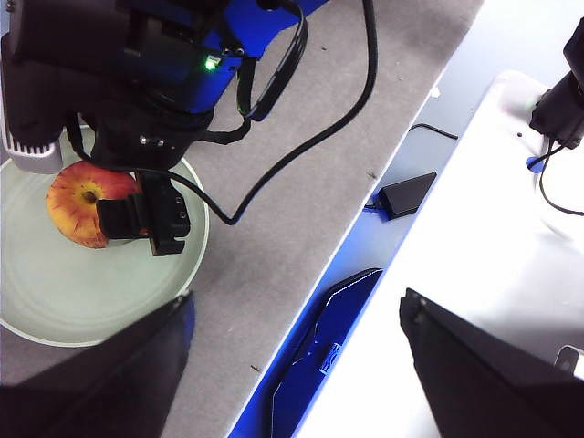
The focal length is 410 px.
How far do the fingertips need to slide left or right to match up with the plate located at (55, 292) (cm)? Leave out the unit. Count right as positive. -21.0
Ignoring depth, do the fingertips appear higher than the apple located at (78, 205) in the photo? no
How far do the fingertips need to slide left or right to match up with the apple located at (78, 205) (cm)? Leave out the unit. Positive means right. -17.5
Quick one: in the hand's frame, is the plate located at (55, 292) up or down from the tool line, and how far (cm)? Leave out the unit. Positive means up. -11.3
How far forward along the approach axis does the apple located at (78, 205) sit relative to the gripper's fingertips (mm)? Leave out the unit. 199
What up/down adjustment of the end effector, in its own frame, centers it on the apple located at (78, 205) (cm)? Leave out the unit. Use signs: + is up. -3.4
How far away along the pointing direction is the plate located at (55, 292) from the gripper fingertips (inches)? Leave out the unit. 7.9
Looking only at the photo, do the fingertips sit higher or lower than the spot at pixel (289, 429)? higher
